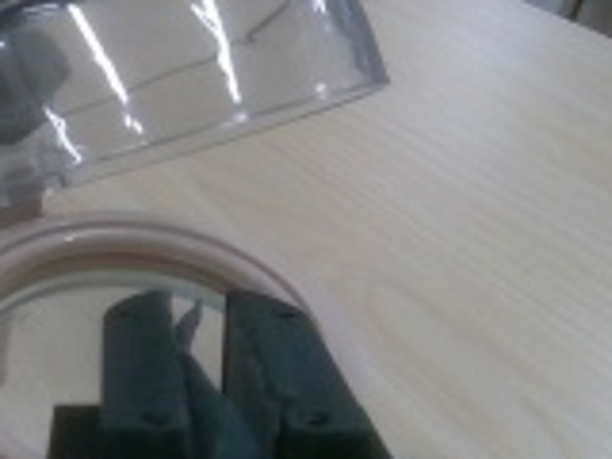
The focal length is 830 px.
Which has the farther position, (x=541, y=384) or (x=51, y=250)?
(x=541, y=384)

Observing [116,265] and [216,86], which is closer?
[216,86]

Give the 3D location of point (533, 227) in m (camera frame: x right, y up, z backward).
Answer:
(0.093, 0.000, -0.382)

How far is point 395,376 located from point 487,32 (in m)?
0.335

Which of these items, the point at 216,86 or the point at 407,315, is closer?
the point at 216,86

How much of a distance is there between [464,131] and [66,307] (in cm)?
31.9

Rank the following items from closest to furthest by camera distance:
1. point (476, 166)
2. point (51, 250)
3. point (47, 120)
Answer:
point (47, 120) → point (51, 250) → point (476, 166)

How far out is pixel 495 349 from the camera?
1.013 feet

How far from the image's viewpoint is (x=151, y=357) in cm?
8.9

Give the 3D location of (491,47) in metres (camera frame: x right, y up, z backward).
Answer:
(0.106, 0.107, -0.542)

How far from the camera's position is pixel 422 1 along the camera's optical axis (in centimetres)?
58.9

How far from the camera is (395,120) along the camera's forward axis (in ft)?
1.448

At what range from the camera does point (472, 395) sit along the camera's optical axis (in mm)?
286

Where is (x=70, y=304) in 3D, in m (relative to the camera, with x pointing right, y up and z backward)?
(-0.046, -0.014, -0.158)

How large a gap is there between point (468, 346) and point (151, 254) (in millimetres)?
172

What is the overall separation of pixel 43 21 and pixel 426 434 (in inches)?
7.45

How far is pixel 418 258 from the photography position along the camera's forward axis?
0.347 metres

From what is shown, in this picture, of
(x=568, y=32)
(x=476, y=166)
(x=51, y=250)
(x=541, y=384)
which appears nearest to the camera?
(x=51, y=250)

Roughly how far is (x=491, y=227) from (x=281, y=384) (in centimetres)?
30.2

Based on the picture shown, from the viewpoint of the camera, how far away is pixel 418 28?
549 millimetres

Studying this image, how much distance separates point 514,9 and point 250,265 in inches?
19.31

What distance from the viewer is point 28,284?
15.3cm

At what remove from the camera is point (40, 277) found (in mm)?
154
